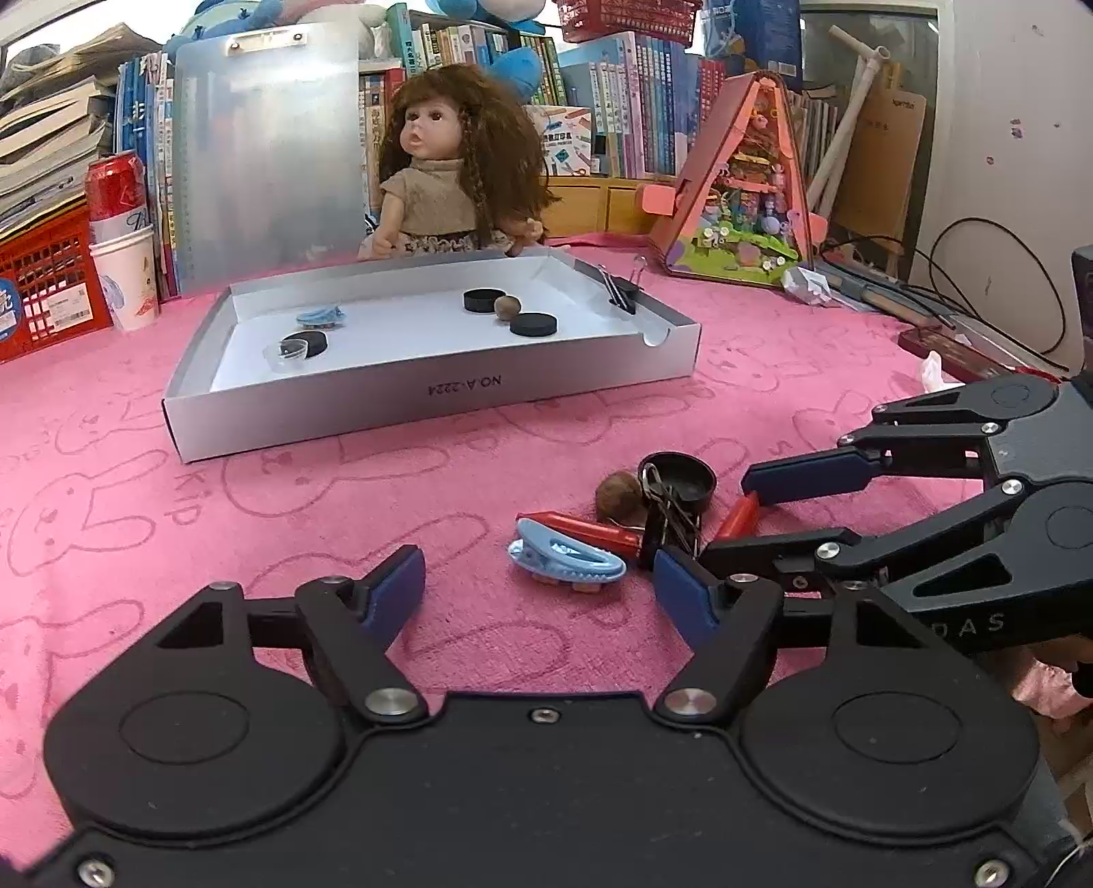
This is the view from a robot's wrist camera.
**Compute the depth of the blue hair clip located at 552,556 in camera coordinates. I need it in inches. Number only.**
6

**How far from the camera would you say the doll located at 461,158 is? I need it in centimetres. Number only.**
46

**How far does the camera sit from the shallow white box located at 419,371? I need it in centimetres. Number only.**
24

